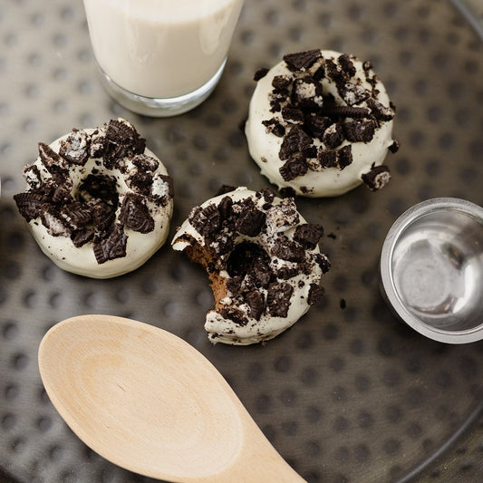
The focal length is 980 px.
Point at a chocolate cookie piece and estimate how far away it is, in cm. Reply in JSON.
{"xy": [111, 246], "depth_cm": 46.3}
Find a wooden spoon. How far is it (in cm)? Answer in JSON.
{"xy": [153, 404], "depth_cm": 45.6}
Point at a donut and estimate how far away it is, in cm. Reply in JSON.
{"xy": [97, 199], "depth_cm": 48.5}
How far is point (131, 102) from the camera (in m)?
0.505
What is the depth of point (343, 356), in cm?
49.8
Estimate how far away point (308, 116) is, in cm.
48.7
